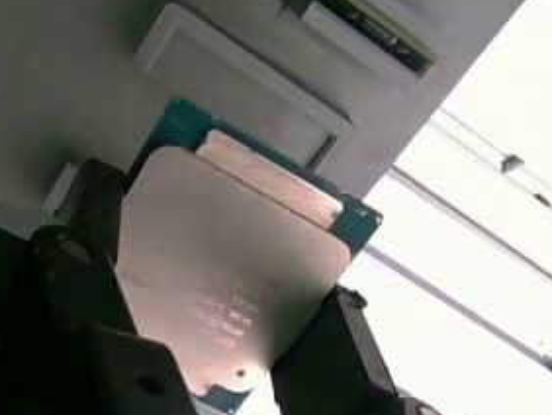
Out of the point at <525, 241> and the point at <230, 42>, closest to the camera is the point at <230, 42>.
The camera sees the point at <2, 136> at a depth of 20.2 centimeters.
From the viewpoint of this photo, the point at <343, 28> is 18.1 centimeters away.
